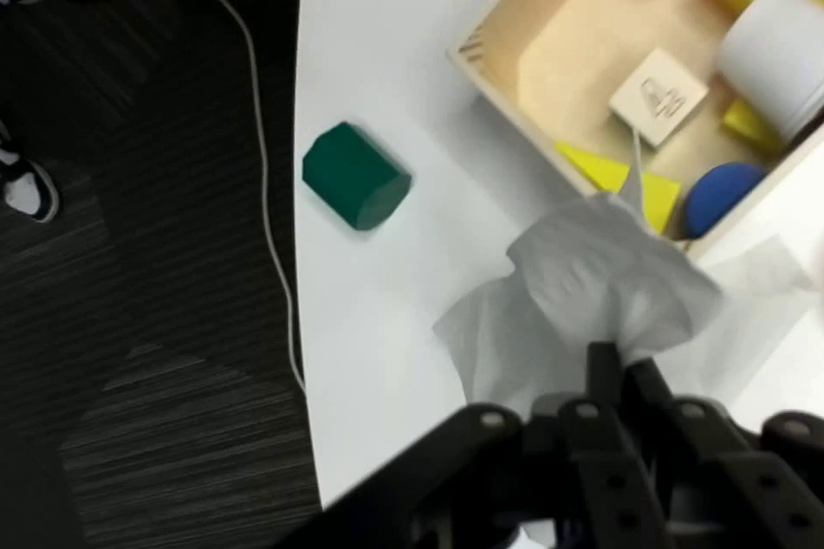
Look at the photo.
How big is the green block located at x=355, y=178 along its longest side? 0.052 m
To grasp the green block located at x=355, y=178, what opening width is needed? 0.037 m
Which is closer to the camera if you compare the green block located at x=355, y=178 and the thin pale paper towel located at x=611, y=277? The thin pale paper towel
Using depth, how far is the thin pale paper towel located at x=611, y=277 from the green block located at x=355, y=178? 0.169 m
